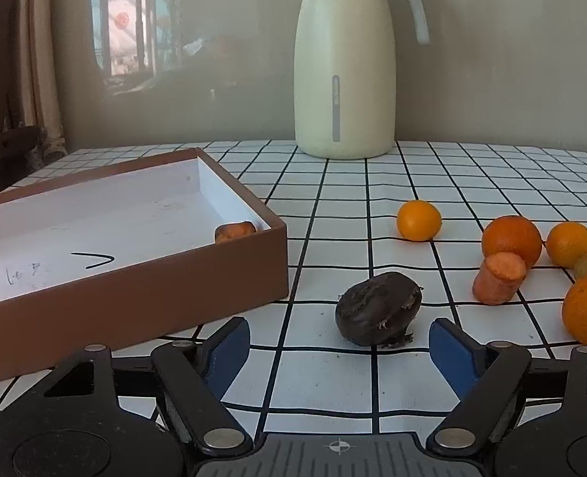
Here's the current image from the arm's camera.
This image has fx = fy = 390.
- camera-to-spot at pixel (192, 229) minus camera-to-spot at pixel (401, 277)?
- ~13.0 centimetres.
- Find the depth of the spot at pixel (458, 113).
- ~54.9 centimetres.
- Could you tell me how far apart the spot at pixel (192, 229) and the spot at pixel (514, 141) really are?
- ~51.4 centimetres.
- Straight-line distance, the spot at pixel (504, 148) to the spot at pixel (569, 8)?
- ~27.8 centimetres.
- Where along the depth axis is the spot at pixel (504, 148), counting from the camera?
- ~51.4 centimetres.
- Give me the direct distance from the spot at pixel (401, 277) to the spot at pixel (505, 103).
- ~49.3 centimetres.
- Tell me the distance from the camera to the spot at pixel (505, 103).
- ~52.6 centimetres.
